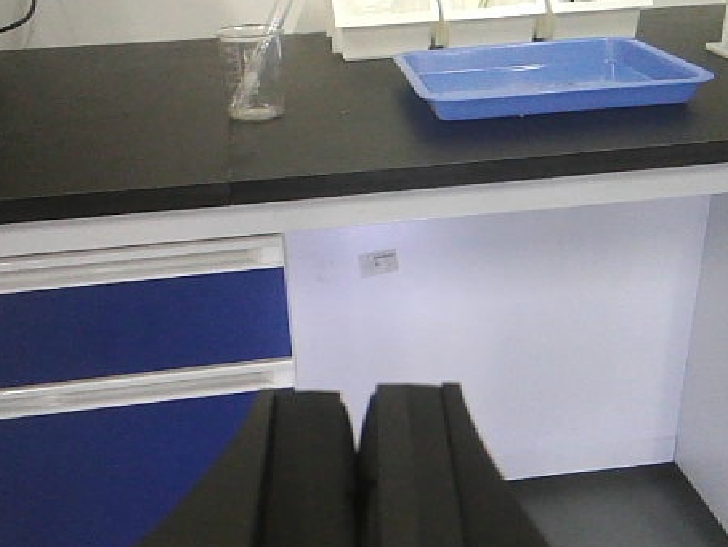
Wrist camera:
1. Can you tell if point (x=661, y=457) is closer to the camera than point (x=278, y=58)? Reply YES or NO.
NO.
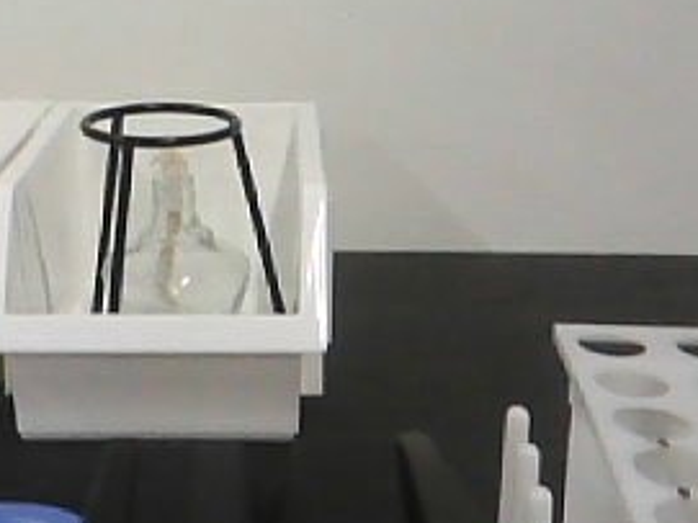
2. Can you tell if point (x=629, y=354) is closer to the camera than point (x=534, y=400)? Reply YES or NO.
YES.
